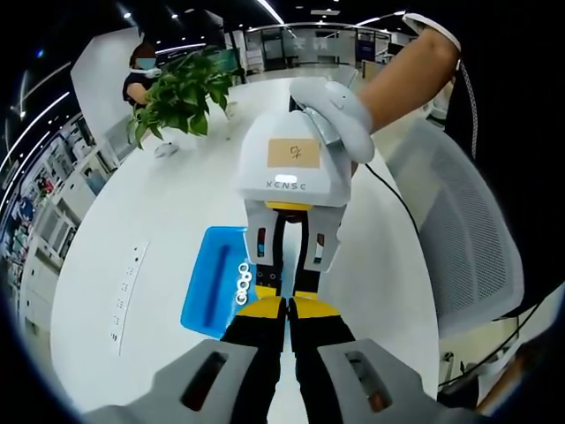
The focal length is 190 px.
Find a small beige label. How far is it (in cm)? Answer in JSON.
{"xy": [287, 152], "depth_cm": 8.8}
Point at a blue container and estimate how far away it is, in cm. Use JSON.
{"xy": [210, 308], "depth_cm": 24.7}
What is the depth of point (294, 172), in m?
0.087
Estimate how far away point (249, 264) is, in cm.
29.5
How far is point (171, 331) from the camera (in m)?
0.220
